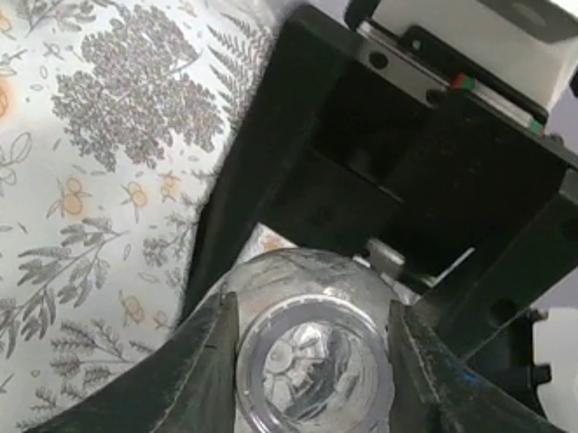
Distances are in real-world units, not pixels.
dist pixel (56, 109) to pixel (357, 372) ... 11 inches.
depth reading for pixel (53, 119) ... 14 inches.
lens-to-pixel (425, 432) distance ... 4 inches.
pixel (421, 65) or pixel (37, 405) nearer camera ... Pixel (421, 65).
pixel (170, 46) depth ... 18 inches.
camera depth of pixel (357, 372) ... 6 inches.
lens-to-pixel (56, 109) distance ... 14 inches.
